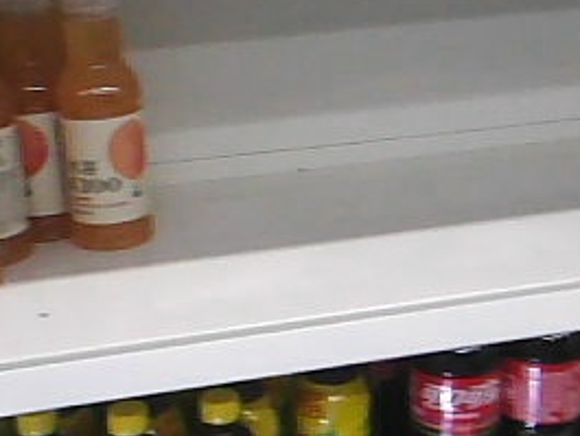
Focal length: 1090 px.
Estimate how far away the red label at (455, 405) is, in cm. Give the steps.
Physical size: about 7.7 cm
Edge pixels: (410, 405), (500, 405)
Apparent size = 500 - 410 = 90 px
Distance from the camera = focal length * physical size / apparent size = 1090 * 7.7 / 90 = 93.3 cm
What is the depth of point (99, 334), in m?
0.717
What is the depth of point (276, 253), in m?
0.834
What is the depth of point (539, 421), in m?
0.959
